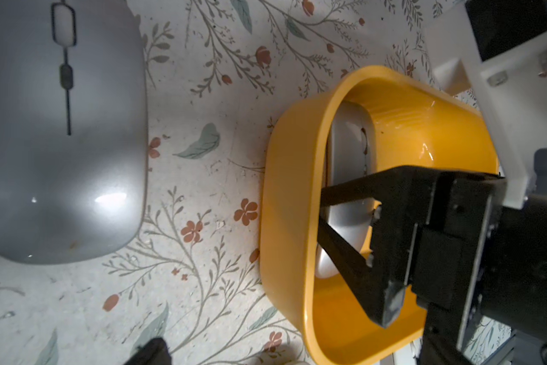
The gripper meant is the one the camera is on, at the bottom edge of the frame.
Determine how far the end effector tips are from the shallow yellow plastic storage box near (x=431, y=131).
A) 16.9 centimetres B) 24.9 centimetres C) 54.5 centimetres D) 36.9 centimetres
B
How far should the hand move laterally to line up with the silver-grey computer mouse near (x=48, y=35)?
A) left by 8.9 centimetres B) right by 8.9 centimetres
A
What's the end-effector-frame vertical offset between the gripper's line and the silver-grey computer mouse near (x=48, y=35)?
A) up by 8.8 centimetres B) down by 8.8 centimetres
A
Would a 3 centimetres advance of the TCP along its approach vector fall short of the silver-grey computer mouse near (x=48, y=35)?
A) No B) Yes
B
